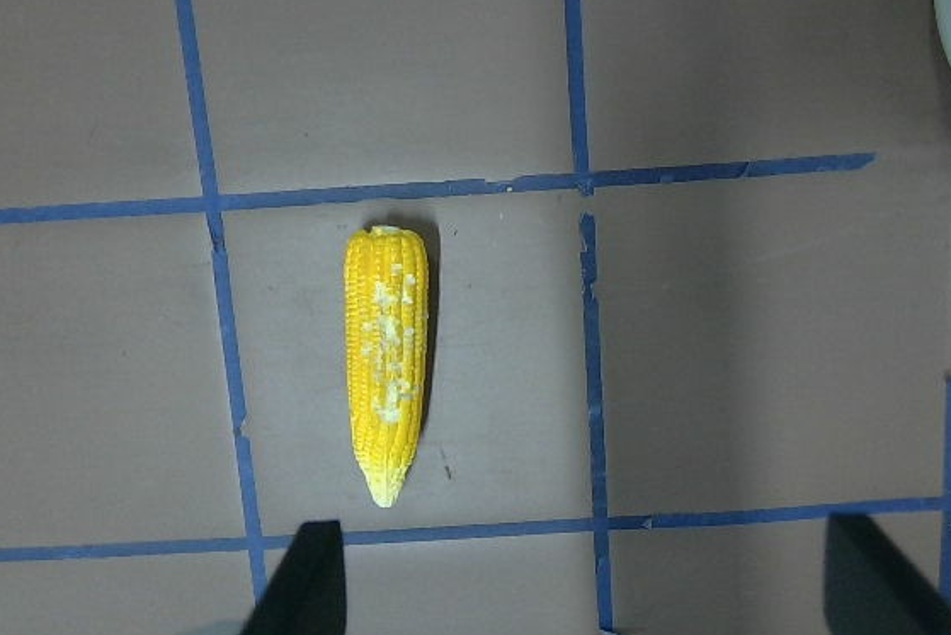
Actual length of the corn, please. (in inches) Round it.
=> about 7 inches
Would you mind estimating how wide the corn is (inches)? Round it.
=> about 2 inches
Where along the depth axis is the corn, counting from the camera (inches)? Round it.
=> about 19 inches
